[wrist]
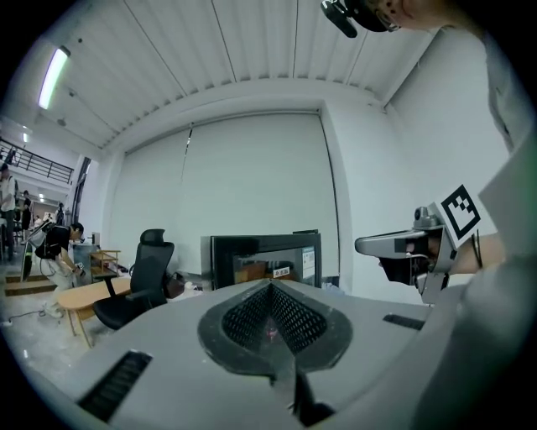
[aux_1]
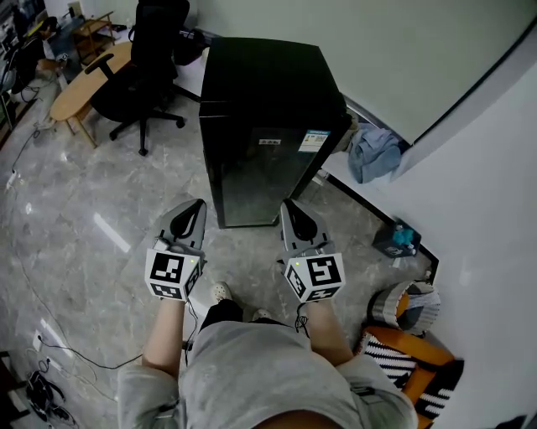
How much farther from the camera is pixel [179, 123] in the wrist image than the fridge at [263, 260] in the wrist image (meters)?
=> 1.07 meters
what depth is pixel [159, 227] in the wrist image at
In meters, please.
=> 1.30 meters
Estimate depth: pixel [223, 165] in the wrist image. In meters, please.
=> 1.33 meters
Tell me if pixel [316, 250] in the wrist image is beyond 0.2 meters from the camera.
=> Yes
